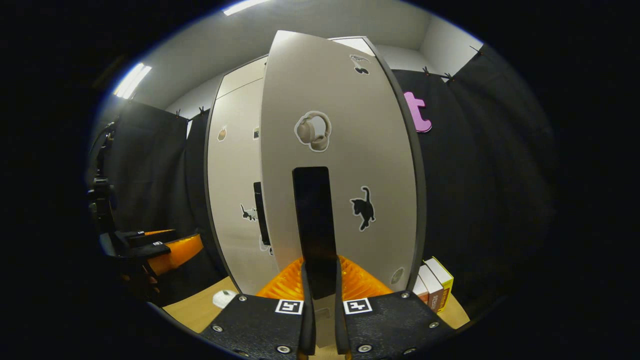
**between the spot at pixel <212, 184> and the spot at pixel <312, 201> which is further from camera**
the spot at pixel <212, 184>

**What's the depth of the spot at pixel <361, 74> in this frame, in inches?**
around 5.9 inches

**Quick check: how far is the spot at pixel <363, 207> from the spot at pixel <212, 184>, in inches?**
around 7.8 inches

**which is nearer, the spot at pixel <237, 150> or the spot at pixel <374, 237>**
the spot at pixel <374, 237>

